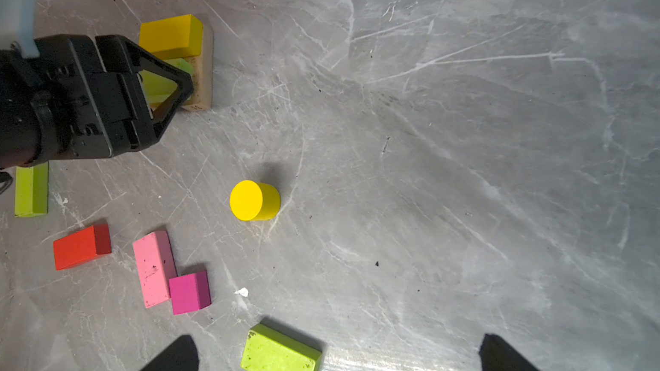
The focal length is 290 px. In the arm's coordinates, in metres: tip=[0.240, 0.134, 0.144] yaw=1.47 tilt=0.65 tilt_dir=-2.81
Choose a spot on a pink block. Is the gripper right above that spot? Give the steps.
Pink block: at (151, 249)
Going straight down, the gripper lands at: (387, 276)
Error right in the image ≈ -0.216 m
Error up in the image ≈ 0.015 m
Image right, in the arm's axes = (cos(yaw), sin(yaw)) = (cos(1.47), sin(1.47)) = (0.101, 0.995)
Image up, in the arm's axes = (-sin(yaw), cos(yaw)) = (-0.995, 0.101)
Move = error right × image right + error up × image up = -0.216 × (0.101, 0.995) + 0.015 × (-0.995, 0.101) = (-0.037, -0.213) m
New position = tip + move = (0.240, 0.134) + (-0.037, -0.213) = (0.203, -0.079) m
Length of the move = √((-0.037)² + (-0.213)²) = 0.216 m
Lined up (within 0.02 m)? 0.216 ≥ 0.02, so no
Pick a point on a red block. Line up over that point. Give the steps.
Red block: at (83, 245)
Going straight down, the gripper lands at: (387, 276)
Error right in the image ≈ -0.305 m
Error up in the image ≈ 0.017 m
Image right, in the arm's axes = (cos(yaw), sin(yaw)) = (cos(1.47), sin(1.47)) = (0.101, 0.995)
Image up, in the arm's axes = (-sin(yaw), cos(yaw)) = (-0.995, 0.101)
Move = error right × image right + error up × image up = -0.305 × (0.101, 0.995) + 0.017 × (-0.995, 0.101) = (-0.048, -0.302) m
New position = tip + move = (0.240, 0.134) + (-0.048, -0.302) = (0.192, -0.168) m
Length of the move = √((-0.048)² + (-0.302)²) = 0.306 m
Lined up before the move (within 0.02 m)? 0.306 ≥ 0.02, so no
